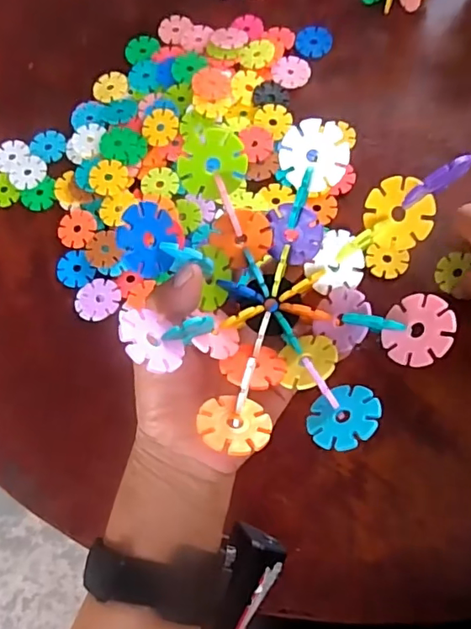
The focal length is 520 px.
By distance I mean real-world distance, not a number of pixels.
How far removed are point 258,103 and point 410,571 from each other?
37.5 cm

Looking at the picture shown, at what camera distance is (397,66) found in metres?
0.466

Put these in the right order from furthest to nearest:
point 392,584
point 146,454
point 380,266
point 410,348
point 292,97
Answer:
point 292,97, point 380,266, point 392,584, point 146,454, point 410,348

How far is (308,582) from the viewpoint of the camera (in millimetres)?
324

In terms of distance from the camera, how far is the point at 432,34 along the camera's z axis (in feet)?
1.567

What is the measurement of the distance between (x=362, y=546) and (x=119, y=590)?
16.5 centimetres

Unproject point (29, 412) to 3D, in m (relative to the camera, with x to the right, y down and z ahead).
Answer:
(-0.153, 0.073, 0.377)

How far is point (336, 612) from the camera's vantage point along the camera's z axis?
31.7 cm

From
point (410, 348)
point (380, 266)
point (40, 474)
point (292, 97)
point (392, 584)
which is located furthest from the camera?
point (292, 97)

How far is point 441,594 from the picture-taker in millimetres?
315

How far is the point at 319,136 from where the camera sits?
239mm

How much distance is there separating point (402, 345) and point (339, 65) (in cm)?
32.9

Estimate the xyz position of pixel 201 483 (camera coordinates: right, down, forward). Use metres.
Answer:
(-0.017, 0.087, 0.260)

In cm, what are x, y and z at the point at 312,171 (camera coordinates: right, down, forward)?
(3.5, -6.5, 24.7)

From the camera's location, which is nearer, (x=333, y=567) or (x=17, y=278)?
(x=333, y=567)

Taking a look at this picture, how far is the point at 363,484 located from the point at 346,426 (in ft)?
0.477

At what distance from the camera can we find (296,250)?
0.271 meters

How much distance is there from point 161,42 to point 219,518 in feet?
1.368

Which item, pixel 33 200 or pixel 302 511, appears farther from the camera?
pixel 33 200

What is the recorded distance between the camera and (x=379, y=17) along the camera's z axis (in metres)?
0.485

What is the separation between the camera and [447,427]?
0.358 meters

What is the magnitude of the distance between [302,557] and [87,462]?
0.535 feet

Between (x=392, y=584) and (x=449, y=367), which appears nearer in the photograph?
(x=392, y=584)
